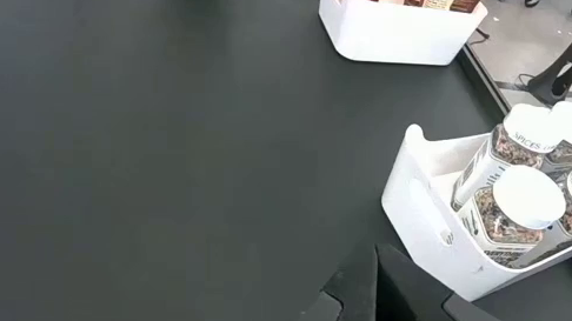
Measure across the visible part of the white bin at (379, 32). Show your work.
Physical span ≈ 20.1 cm
Edges: (319, 15), (466, 40)
Span in the image = sqrt((466 - 319)^2 + (40 - 15)^2) = 149 px
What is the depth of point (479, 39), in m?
2.465
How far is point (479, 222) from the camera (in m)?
0.265
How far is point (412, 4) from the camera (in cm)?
49.5
